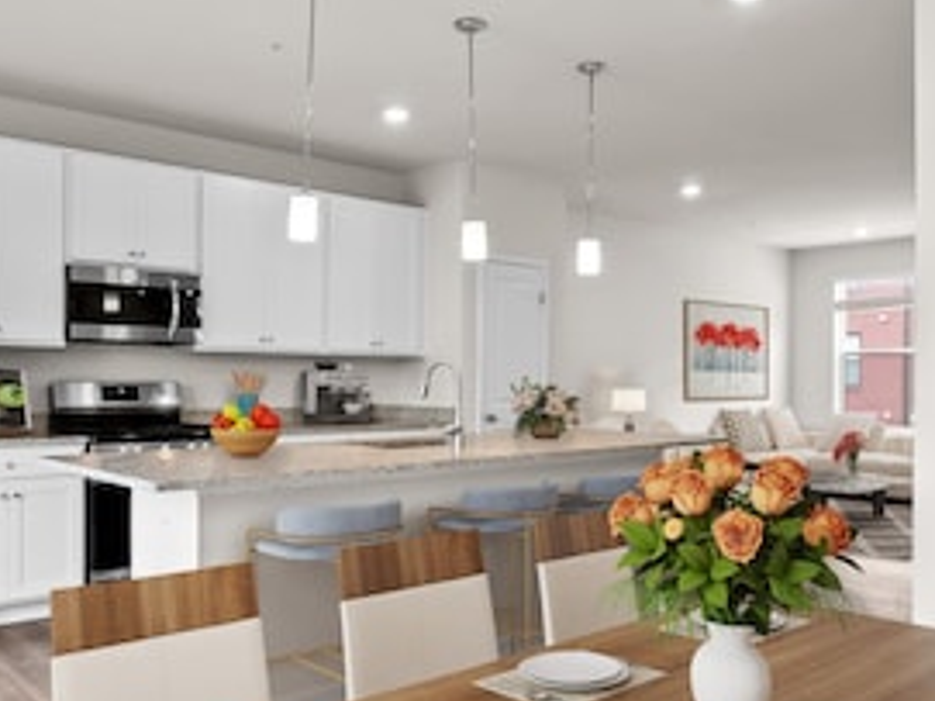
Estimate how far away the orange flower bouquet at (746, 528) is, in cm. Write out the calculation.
Edges: (611, 534), (854, 534)
Physical size ≈ 34.8 cm
Size in pixels = 854 - 611 = 243 px
Focal length ≈ 960 px
Distance = focal length × physical size / size in pixels = 960 × 34.8 / 243 = 137.5 cm
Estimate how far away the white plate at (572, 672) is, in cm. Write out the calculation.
Edges: (514, 672), (631, 672)
Physical size ≈ 20.2 cm
Size in pixels = 631 - 514 = 117 px
Distance = focal length × physical size / size in pixels = 960 × 20.2 / 117 = 165.7 cm
